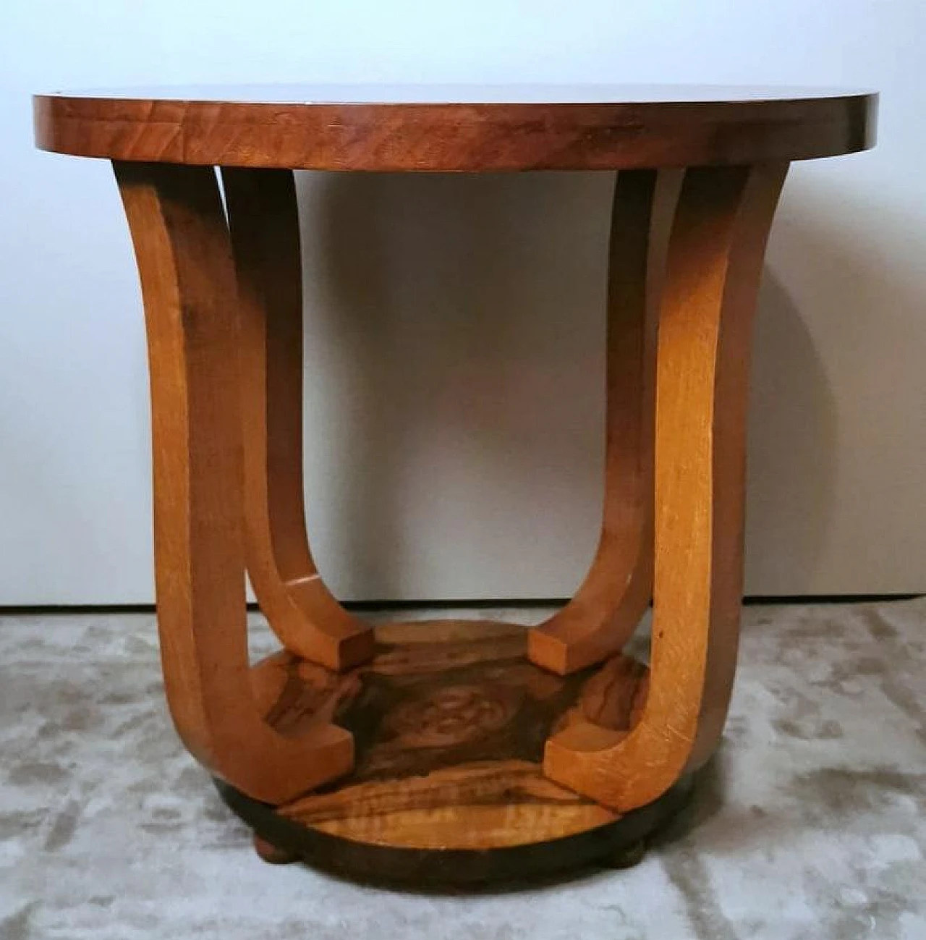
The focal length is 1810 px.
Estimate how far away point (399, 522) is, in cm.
195.6
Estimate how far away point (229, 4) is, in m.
1.770
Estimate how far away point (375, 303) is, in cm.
186.9
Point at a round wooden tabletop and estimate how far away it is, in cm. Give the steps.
Position in the image: (457, 124)
Edge pixels: (40, 124), (874, 124)
Span in the image = 874 − 40 = 834 px
True span ≈ 54.3 cm
Distance from the camera = focal length × true span ÷ span in the image = 1810 × 54.3 ÷ 834 = 117.8 cm
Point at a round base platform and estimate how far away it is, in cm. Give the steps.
Position in the image: (449, 760)
Edge pixels: (216, 783), (686, 783)
Span in the image = 686 − 216 = 470 px
True span ≈ 39.2 cm
Distance from the camera = focal length × true span ÷ span in the image = 1810 × 39.2 ÷ 470 = 151.0 cm
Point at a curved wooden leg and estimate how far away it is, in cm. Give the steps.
Position in the image: (689, 494)
Edge pixels: (642, 805), (736, 170)
Span in the image = √((736 − 642)² + (805 − 170)²) = 642 px
True span ≈ 47.7 cm
Distance from the camera = focal length × true span ÷ span in the image = 1810 × 47.7 ÷ 642 = 134.5 cm
